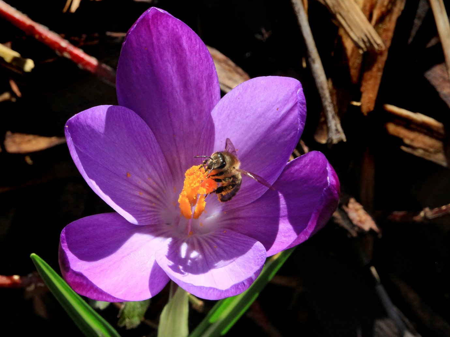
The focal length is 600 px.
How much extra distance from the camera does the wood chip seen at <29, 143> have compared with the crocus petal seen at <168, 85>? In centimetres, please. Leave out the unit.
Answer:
2.4
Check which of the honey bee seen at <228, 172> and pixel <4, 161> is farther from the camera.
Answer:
pixel <4, 161>
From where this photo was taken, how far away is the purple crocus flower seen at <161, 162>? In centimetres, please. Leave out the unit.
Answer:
14.2
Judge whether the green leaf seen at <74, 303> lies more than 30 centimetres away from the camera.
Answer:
No.
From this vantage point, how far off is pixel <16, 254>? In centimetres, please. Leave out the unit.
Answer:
16.5
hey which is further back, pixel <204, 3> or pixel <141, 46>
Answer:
pixel <204, 3>
